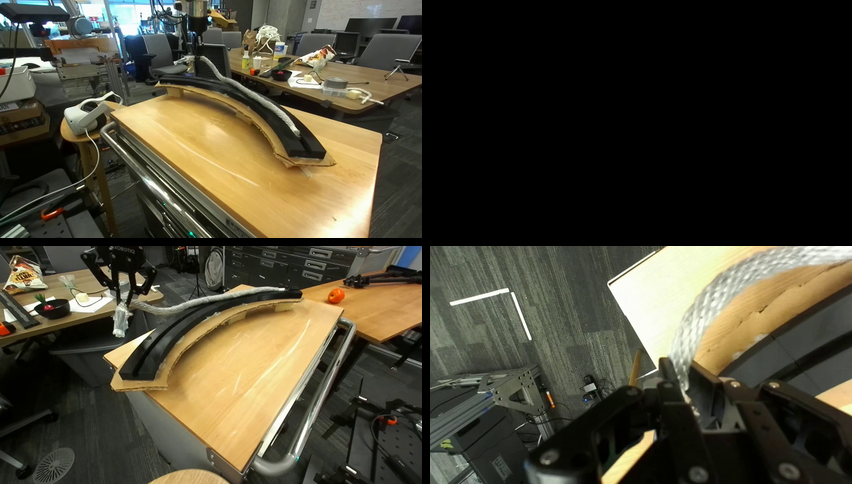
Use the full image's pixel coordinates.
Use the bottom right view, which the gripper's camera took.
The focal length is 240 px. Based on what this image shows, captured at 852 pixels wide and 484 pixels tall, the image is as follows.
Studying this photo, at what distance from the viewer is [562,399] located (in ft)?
5.189

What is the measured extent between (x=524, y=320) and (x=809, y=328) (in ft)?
4.968

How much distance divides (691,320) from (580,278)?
1228 millimetres

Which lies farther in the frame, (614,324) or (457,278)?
(457,278)

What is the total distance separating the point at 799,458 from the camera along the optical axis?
0.072 m

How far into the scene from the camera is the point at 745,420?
91 millimetres

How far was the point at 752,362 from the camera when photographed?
0.215 metres

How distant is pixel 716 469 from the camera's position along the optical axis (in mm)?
75

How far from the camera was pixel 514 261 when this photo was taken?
133.2cm

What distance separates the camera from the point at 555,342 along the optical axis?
1425 mm

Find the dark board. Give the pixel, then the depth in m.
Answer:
[809,341], 0.196 m

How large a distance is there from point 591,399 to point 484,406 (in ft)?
1.776

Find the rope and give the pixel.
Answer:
[706, 305]

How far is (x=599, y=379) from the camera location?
56.71 inches

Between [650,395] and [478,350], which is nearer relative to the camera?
[650,395]

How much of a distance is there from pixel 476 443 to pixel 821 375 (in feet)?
5.068

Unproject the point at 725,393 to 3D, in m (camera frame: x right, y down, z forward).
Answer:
(0.040, 0.013, 0.117)

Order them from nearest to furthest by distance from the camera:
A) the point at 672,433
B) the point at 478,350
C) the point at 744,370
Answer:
the point at 672,433 → the point at 744,370 → the point at 478,350

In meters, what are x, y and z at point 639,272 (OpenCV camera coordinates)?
(-0.002, -0.111, 0.286)
